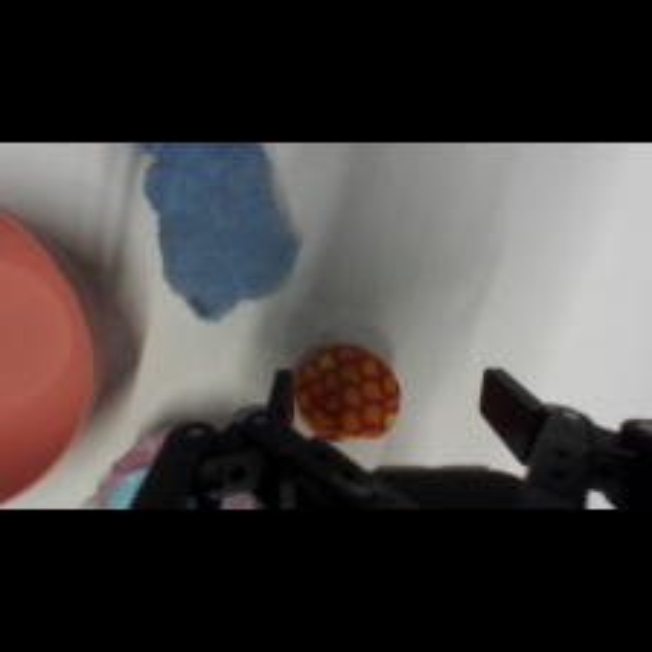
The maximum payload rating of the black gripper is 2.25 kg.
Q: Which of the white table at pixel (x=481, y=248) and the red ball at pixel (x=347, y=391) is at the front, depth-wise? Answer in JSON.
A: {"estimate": "red ball"}
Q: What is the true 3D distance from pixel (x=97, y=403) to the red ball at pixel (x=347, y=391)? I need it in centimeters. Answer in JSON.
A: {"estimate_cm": 16.9}
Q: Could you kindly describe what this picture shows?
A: The picture shows a black robotic gripper above a white surface, with a rounded patterned object near its jaws, an irregular blue piece above and a smooth coral-coloured item at the left edge.
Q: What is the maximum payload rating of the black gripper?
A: The maximum payload rating of the black gripper is 2.25 kg.
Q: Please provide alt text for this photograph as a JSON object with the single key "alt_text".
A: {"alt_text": "A black gripper over a white surface with a rounded orange-and-maroon patterned object, a blue cloth-like piece and part of a coral-coloured round item."}
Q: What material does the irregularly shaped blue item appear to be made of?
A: It appears to be made of a soft fabric.
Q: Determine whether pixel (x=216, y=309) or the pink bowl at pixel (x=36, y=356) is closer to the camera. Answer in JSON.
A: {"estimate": "pixel (x=216, y=309)"}
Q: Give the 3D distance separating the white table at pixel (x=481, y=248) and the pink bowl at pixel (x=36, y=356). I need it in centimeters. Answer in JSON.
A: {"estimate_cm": 30.6}
